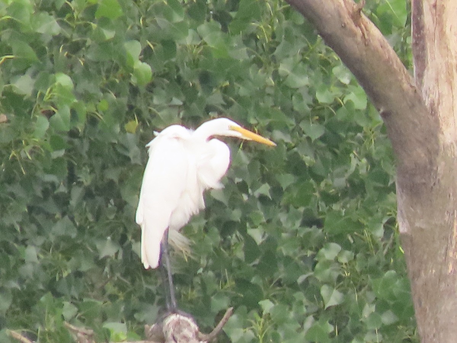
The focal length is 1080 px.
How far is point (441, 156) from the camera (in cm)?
221.2
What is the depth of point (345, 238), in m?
3.03
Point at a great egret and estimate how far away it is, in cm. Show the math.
Location: (182, 183)
Opposite edges: (142, 261), (214, 119)
Size in pixels = sqrt((214 - 142)^2 + (261 - 119)^2) = 159 px
Actual size ≈ 40.0 cm
Depth = focal length * actual size / size in pixels = 1080 * 40.0 / 159 = 271.7 cm
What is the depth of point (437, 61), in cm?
226.0
